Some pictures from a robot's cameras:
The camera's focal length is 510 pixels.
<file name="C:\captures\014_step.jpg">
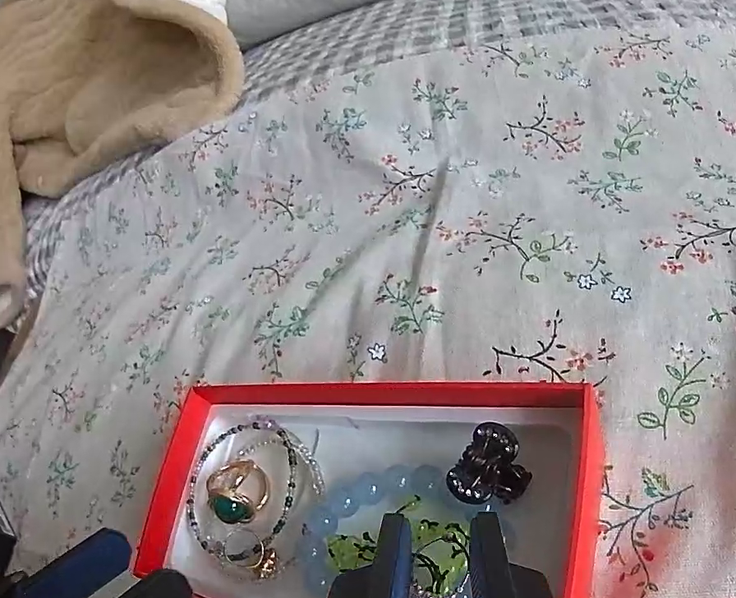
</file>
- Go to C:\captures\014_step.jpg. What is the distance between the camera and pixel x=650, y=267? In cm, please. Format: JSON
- {"answer_cm": 21.6}
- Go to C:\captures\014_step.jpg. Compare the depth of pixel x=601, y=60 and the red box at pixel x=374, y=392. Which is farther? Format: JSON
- {"answer": "pixel x=601, y=60"}
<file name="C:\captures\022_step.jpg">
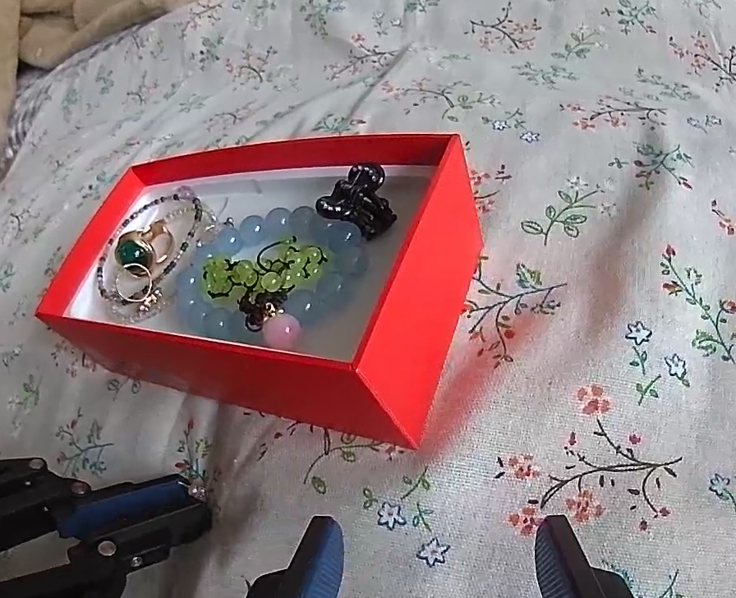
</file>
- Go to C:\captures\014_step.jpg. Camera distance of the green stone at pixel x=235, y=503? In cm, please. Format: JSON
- {"answer_cm": 18.8}
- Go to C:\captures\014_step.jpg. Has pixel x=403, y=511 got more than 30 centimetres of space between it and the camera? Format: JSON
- {"answer": false}
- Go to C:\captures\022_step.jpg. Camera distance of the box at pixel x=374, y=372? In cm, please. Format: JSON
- {"answer_cm": 12.9}
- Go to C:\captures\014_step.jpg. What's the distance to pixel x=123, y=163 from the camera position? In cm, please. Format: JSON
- {"answer_cm": 58.8}
